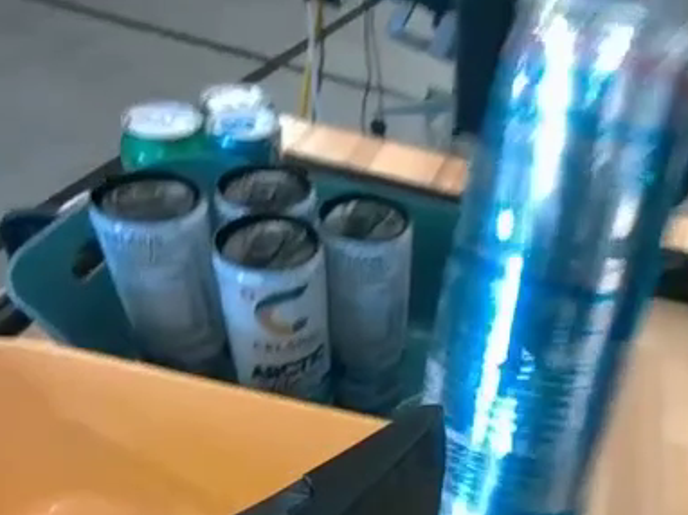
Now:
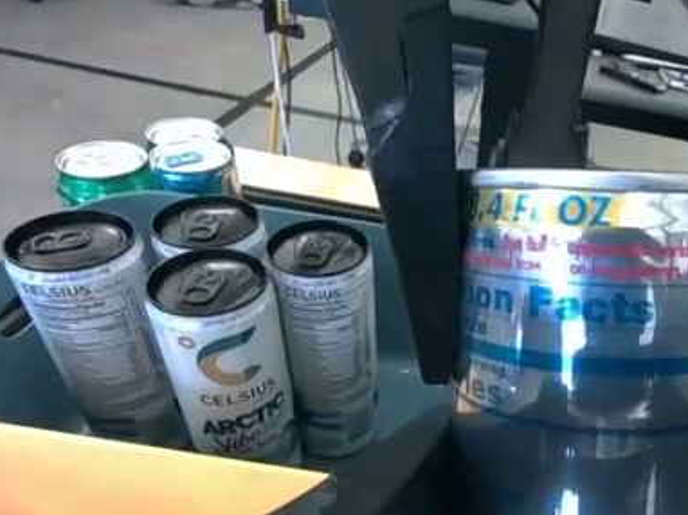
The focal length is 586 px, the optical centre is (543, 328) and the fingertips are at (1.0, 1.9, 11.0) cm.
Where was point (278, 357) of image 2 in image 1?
[322, 313]
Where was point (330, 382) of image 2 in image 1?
[364, 340]
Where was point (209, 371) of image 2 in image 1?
[264, 321]
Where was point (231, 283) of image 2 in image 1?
[289, 243]
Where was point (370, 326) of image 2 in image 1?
[404, 292]
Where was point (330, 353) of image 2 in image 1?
[367, 314]
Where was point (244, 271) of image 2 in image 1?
[300, 233]
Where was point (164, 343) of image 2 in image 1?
[226, 293]
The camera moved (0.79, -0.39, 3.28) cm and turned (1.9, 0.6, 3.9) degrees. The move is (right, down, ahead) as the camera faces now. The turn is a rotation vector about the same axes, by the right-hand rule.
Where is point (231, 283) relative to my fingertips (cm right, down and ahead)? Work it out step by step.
Same point in image 1: (289, 243)
Lens distortion: small
Corrected for the turn = (289, 243) rotated by (-1.9, -0.6, -3.9) degrees = (278, 280)
Disparity in x = 278 − 231 = 47 px
Pixels from centre = 278 − 543 = -265 px
Depth = (focal length × move right − pixels from centre × move ahead) ÷ disparity = (586 × 0.79 − (-265) × 3.28) ÷ 47 = (462.94 − (-869.2)) ÷ 47 = 1332.14 ÷ 47 = 28.3 cm
Right of the camera = (x − centre x) × depth ÷ focal length = (231 − 543) × 28.3 ÷ 586 = -15.1 cm
Down from the camera = (y − centre y) × depth ÷ focal length = (283 − 328) × 28.3 ÷ 586 = -2.2 cm
Offset = (right, down, depth) − fingertips = (-15.1, -2.2, 28.3) − (1.0, 1.9, 11.0) = (-16.1, -4.1, 17.3) cm
If I closed now, would that point be between the fingertips? no
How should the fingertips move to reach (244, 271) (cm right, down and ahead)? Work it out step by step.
Same point in image 1: (300, 233)
Lens distortion: small
Corrected for the turn = (300, 233) rotated by (-1.9, -0.6, -3.9) degrees = (289, 269)
Disparity in x = 289 − 244 = 45 px
Pixels from centre = 289 − 543 = -254 px
Depth = (focal length × move right − pixels from centre × move ahead) ÷ disparity = (586 × 0.79 − (-254) × 3.28) ÷ 45 = (462.94 − (-833.12)) ÷ 45 = 1296.06 ÷ 45 = 28.8 cm
Right of the camera ≈ -14.8 cm
Down from the camera ≈ -2.9 cm
Offset = (right, down, depth) − fingertips = (-14.8, -2.9, 28.8) − (1.0, 1.9, 11.0) = (-15.8, -4.8, 17.8) cm
If I closed now, would that point be between the fingertips? no
